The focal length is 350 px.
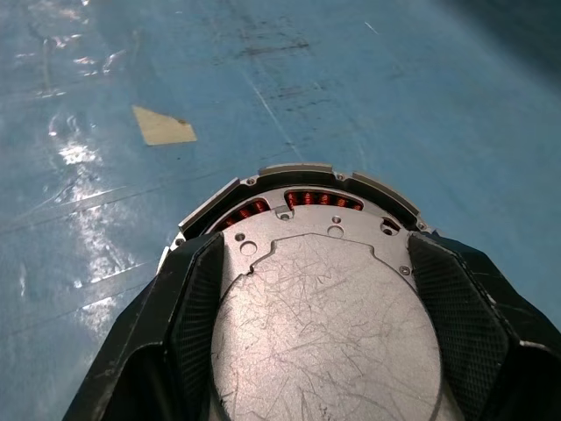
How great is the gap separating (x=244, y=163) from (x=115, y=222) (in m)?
0.062

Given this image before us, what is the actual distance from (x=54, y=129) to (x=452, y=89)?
0.759ft

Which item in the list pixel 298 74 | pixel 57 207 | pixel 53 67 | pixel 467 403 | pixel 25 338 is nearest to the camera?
pixel 467 403

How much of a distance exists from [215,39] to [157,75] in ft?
0.164

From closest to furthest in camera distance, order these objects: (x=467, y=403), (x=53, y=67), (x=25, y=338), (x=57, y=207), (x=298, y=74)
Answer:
(x=467, y=403)
(x=25, y=338)
(x=57, y=207)
(x=53, y=67)
(x=298, y=74)

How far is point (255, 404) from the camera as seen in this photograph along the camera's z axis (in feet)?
0.235

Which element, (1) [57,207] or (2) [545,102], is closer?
(1) [57,207]

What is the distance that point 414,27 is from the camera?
0.859ft

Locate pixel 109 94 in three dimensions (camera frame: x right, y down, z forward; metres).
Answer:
(-0.084, -0.059, 0.173)

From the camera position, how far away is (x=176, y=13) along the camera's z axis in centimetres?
22.0

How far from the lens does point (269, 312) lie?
8.5 centimetres

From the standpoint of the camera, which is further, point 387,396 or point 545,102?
point 545,102

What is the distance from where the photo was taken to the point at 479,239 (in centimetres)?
16.3

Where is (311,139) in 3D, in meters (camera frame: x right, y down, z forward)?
(0.018, -0.037, 0.180)

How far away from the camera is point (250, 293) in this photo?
0.089 m

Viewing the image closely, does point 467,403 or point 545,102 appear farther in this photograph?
point 545,102

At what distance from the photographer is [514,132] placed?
0.699ft

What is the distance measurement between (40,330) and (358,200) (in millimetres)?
113

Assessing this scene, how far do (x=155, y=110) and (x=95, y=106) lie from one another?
2.8 centimetres

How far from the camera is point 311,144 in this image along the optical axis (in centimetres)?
17.8

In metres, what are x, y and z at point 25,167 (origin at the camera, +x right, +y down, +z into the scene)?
(-0.104, -0.018, 0.143)

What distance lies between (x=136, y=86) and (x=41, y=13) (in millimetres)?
81

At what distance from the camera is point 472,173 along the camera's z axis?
187 millimetres
